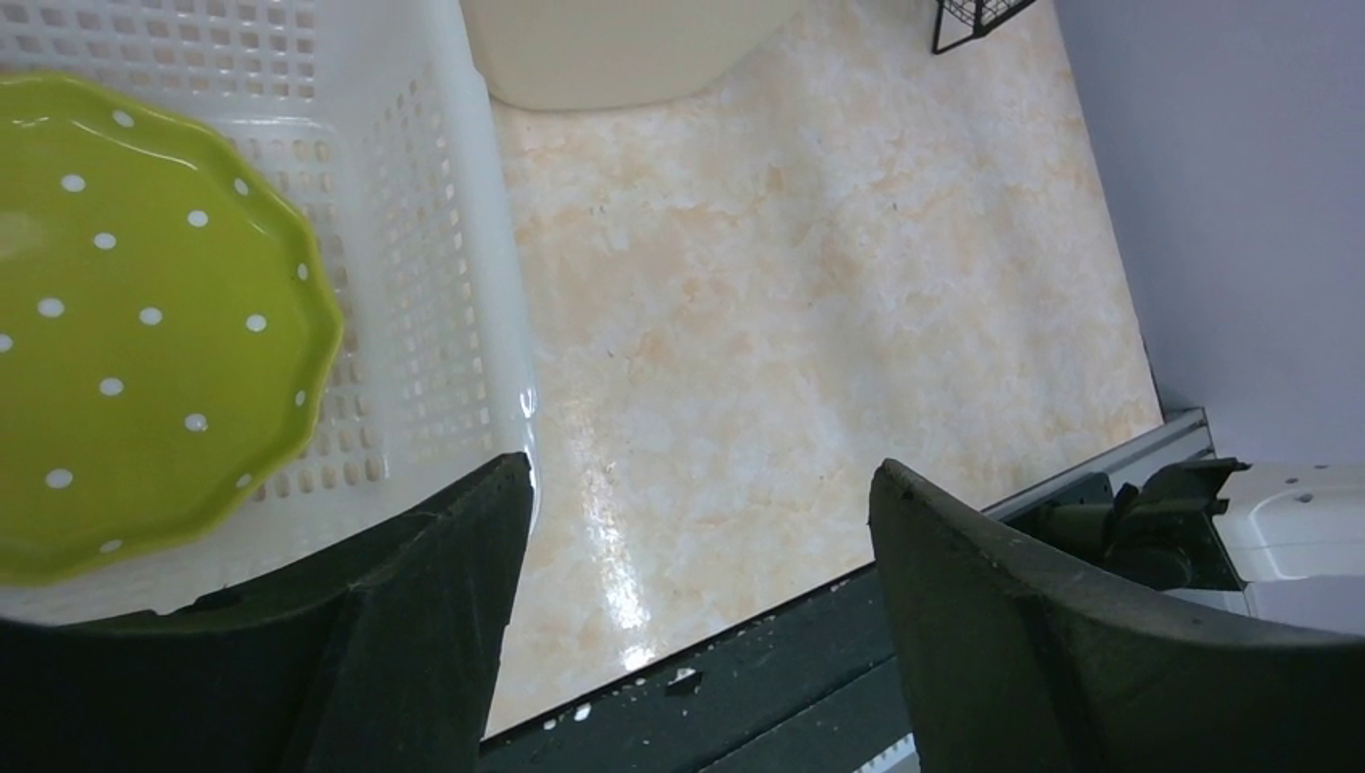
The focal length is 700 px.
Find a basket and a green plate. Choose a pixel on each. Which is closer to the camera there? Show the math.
Basket: at (334, 84), depth ≈ 32.3 cm
Green plate: at (173, 318), depth ≈ 29.0 cm
Depths: 29.0 < 32.3
Answer: green plate
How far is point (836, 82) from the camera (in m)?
0.54
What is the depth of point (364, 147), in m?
0.33
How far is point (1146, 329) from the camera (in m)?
0.77
